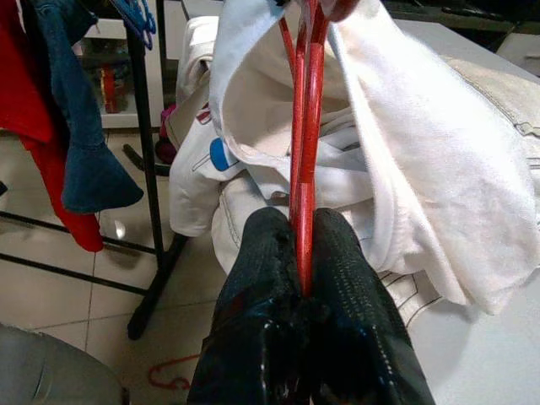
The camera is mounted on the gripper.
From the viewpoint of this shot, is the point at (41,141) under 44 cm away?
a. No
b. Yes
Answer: a.
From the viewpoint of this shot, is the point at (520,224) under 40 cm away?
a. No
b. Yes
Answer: b.
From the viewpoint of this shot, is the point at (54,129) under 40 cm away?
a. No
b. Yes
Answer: a.
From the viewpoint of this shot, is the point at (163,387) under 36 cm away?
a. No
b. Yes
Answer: a.
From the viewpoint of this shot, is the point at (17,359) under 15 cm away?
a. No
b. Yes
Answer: a.
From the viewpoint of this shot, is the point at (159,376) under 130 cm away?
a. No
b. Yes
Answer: b.
